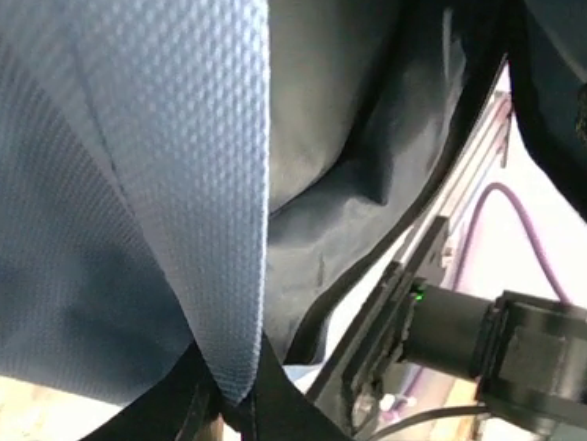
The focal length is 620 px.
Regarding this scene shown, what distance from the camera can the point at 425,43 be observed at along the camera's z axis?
0.259m

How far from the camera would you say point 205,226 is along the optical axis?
8.7 centimetres

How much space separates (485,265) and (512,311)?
345mm

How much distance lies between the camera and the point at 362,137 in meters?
0.256

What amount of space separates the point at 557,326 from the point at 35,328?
35.0 cm

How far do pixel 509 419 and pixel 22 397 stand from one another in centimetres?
34.9

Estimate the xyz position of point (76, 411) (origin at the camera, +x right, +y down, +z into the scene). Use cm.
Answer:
(-6.6, 5.8, 18.0)

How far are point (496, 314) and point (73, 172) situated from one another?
382 millimetres

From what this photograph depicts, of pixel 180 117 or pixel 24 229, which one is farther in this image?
pixel 24 229

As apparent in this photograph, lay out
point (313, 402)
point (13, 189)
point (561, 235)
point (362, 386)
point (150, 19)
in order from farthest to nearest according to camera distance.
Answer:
point (561, 235) → point (362, 386) → point (313, 402) → point (13, 189) → point (150, 19)

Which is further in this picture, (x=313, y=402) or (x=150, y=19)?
(x=313, y=402)

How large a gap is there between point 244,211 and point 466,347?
38.2 cm

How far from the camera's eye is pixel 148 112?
0.249 ft

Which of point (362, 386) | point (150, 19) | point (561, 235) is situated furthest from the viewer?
point (561, 235)

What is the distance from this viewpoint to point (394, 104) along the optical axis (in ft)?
0.841

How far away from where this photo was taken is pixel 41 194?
0.112 metres

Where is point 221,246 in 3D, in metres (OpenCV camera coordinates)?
(-0.011, 0.004, 0.089)

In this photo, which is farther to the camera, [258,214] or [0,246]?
[0,246]

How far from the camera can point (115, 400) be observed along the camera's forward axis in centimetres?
14.4

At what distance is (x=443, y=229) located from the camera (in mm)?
525

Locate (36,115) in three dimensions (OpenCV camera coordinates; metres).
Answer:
(-0.041, -0.017, 0.097)

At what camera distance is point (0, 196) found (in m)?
0.109

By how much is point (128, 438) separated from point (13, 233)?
0.056 meters
